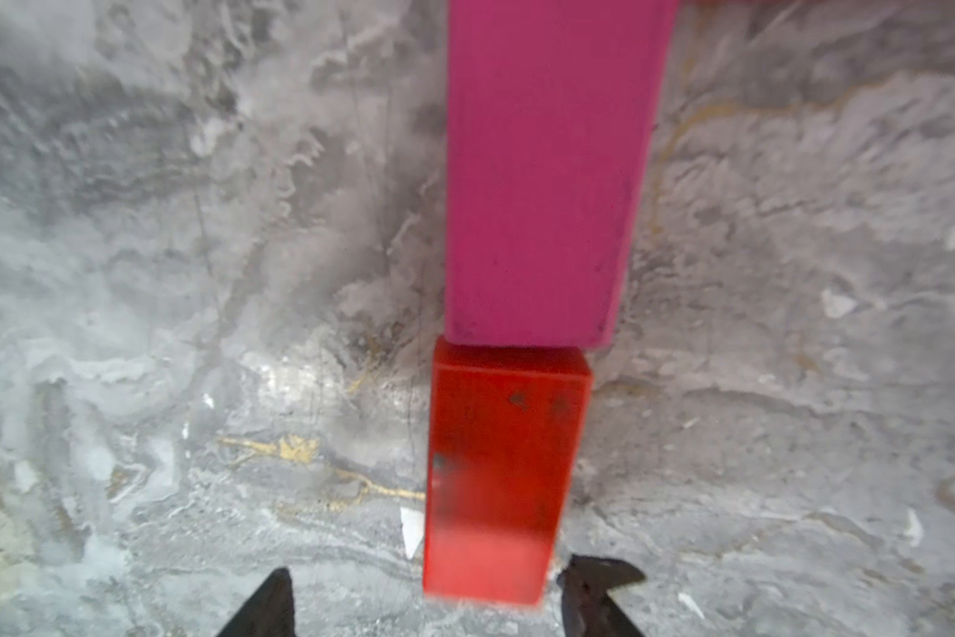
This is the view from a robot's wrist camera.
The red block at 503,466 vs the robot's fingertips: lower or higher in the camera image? higher
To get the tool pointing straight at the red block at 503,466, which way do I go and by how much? right by 1.4 cm, up by 3.4 cm
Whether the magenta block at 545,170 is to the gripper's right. yes
